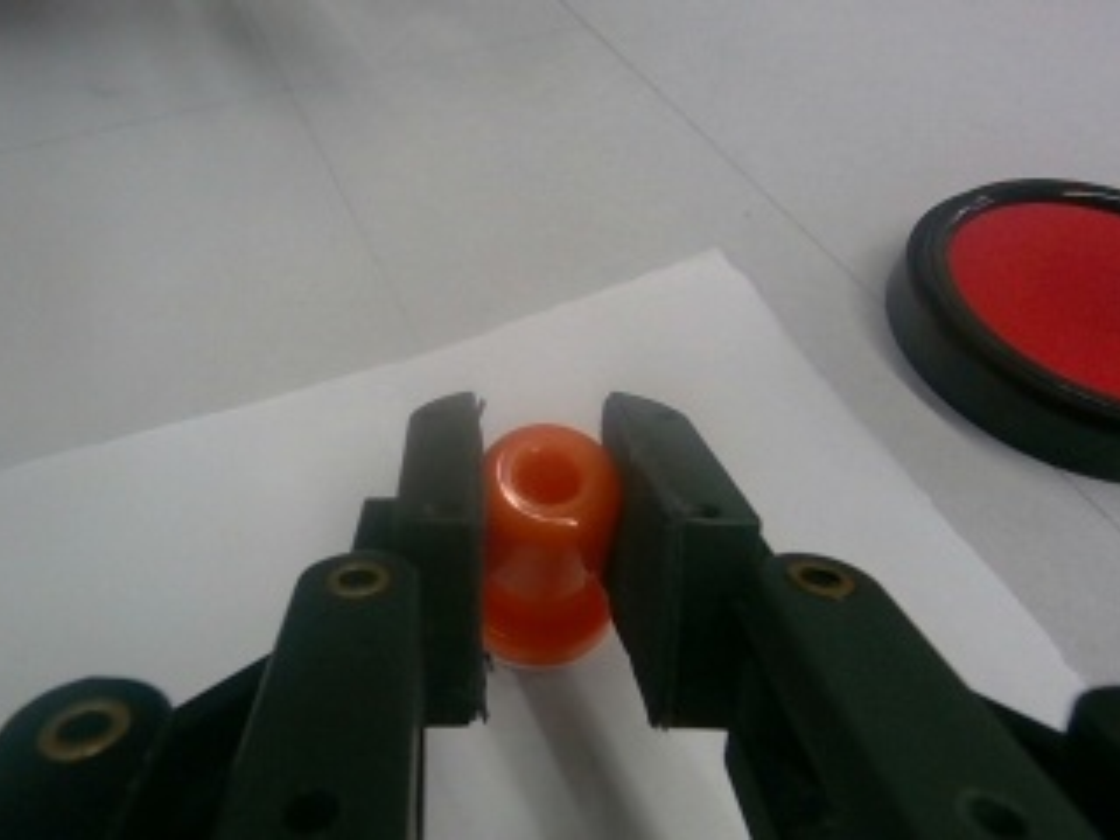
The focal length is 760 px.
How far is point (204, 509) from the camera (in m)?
0.128
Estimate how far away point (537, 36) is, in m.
0.222
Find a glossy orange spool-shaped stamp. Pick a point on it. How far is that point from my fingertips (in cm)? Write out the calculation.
Where the fingertips would meet: at (534, 477), depth ≈ 11.2 cm
Glossy orange spool-shaped stamp: at (551, 477), depth ≈ 9.7 cm
Forward = object depth - fingertip depth = 9.7 - 11.2 = -1.5 cm
Right of the fingertips ≈ 0.1 cm
Down from the fingertips ≈ -0.1 cm
Straight-line distance = √(forward² + right² + down²) = √((-1.5)² + 0.1² + (-0.1)²) = 1.5 cm
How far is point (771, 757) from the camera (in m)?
0.067
